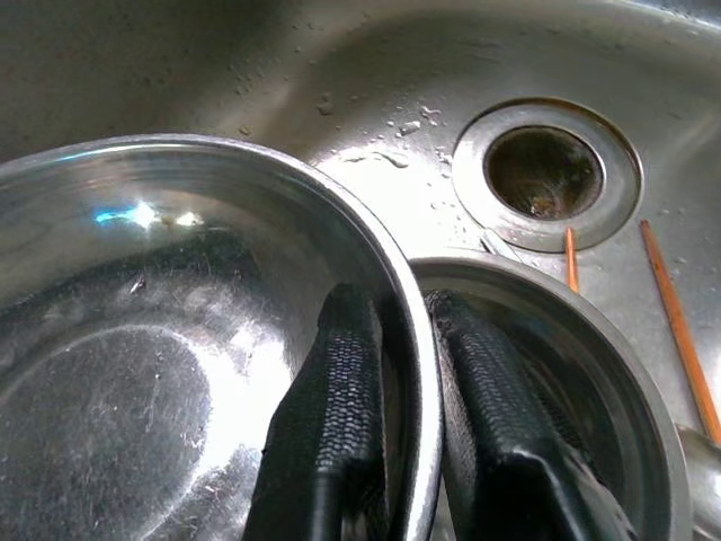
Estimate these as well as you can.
foreground pick, point [407, 131] vs point [222, 344]	point [222, 344]
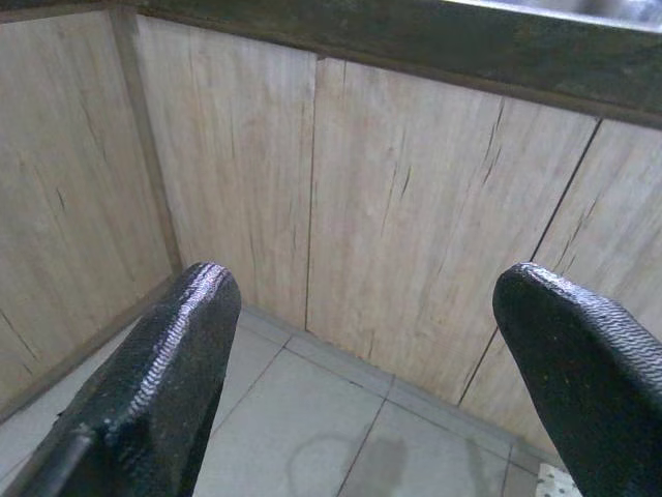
foreground pick, point [402, 316] vs point [518, 296]	point [518, 296]
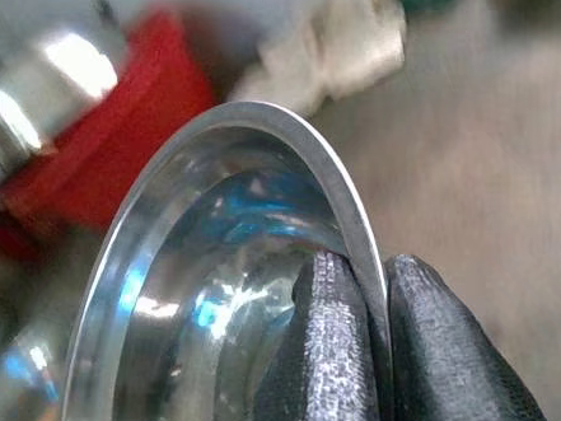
foreground pick, point [149, 299] vs point [543, 104]	point [149, 299]
